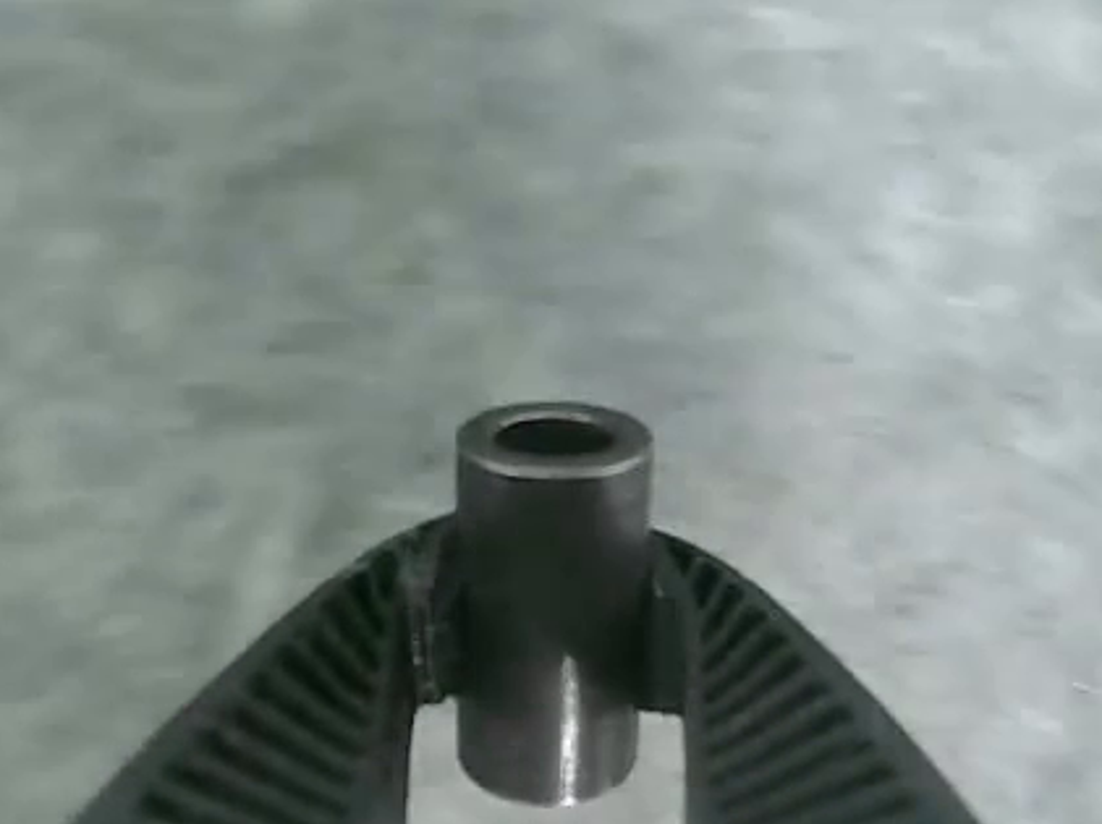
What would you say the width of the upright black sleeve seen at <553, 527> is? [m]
0.021 m.
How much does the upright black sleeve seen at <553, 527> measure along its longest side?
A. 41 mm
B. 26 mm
A
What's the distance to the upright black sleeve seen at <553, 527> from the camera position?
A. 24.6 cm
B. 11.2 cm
B
